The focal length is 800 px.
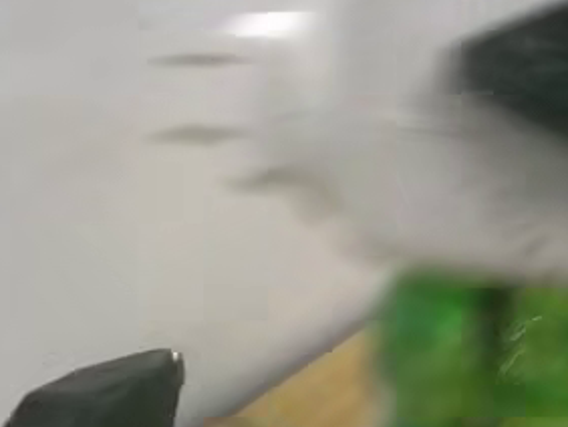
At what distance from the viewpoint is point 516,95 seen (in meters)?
0.086

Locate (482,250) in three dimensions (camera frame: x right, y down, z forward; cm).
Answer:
(2.5, 0.4, 9.9)

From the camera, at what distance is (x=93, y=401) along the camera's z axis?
0.262 feet

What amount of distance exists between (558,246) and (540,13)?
2.9cm

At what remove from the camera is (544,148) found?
0.092 metres

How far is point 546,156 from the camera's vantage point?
0.303 feet

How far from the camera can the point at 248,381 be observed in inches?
16.78

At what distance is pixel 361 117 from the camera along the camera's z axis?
0.322ft

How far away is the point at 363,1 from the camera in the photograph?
0.310 feet

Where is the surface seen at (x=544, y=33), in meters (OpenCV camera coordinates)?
(0.027, -0.019, 0.083)

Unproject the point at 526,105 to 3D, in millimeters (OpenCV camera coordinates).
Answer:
(26, -12, 86)

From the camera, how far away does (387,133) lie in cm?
9.7

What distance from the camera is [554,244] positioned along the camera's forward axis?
96 mm
